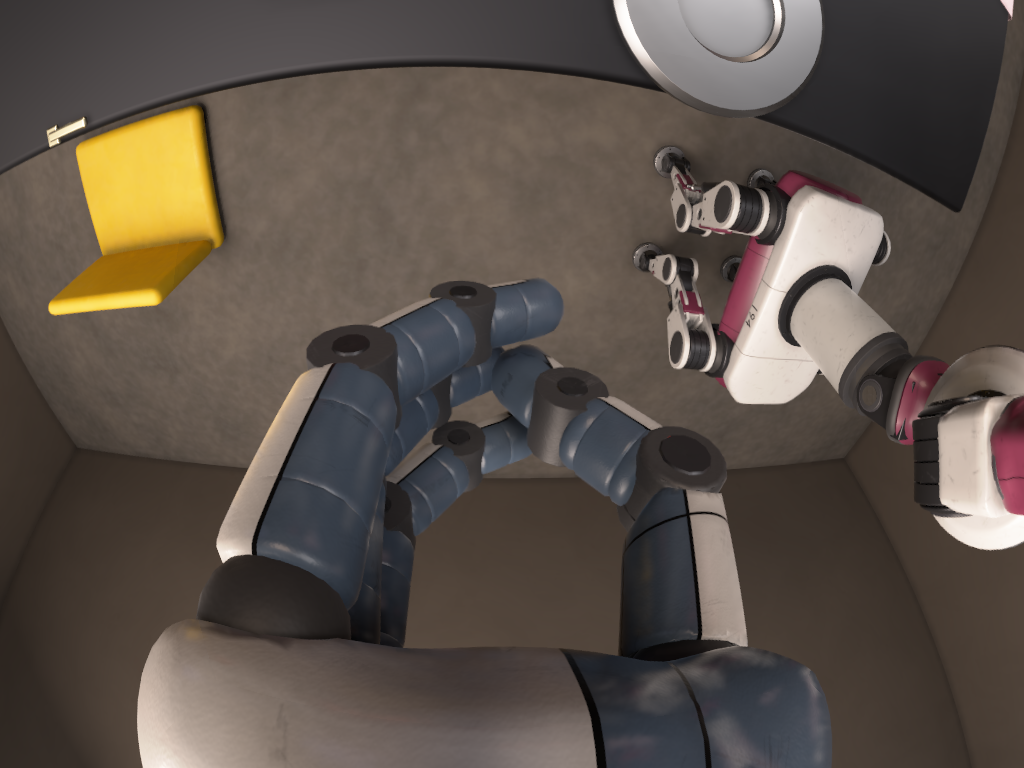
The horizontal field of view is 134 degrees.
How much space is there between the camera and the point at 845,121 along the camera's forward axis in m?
0.34

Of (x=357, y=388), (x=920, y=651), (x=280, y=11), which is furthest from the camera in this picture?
(x=920, y=651)

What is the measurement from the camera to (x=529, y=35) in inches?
11.78

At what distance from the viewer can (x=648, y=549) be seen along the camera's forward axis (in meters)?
0.07

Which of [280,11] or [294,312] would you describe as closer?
[280,11]

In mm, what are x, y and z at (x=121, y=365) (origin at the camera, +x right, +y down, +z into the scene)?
(-1678, -79, 1352)

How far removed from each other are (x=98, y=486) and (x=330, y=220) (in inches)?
78.89

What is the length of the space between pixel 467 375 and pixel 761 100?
431mm

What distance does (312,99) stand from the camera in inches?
34.61

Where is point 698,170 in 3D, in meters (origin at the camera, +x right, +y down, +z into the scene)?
(0.536, -0.613, 1.077)

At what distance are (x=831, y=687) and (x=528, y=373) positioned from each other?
2.10 metres

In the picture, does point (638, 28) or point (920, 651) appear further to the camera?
point (920, 651)

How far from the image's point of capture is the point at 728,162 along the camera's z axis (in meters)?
1.06

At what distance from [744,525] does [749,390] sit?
1.26m

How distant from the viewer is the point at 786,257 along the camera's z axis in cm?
67.4

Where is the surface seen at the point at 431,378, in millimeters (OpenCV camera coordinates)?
(-17, -1, 89)

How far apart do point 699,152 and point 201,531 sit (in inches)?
92.72

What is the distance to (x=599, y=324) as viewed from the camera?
1.42 metres

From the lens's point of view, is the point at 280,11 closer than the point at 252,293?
Yes

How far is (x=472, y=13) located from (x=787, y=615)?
213.5 centimetres

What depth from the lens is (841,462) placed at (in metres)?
2.13

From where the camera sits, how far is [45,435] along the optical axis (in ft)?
4.62

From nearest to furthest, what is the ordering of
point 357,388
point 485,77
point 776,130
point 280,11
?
point 357,388 < point 280,11 < point 485,77 < point 776,130
